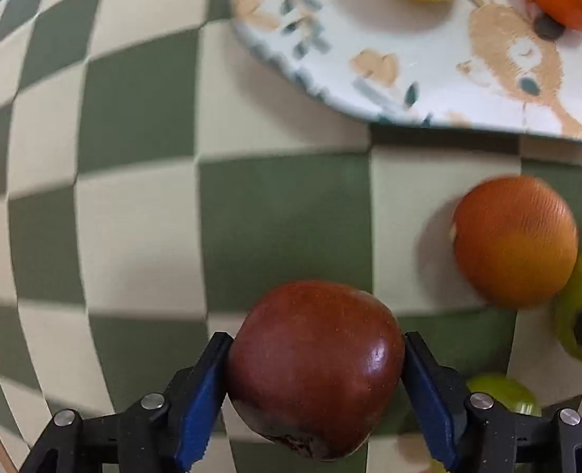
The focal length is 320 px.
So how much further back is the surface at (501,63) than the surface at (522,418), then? 6.5 cm
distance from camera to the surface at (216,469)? 16.3 cm
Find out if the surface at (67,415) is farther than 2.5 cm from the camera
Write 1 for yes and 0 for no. 1
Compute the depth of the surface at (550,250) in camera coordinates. 8.9 cm
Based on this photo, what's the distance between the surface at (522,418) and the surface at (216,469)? 18.3 cm
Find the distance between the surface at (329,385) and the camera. 7.8 cm
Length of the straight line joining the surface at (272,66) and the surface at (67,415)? 15.9 cm
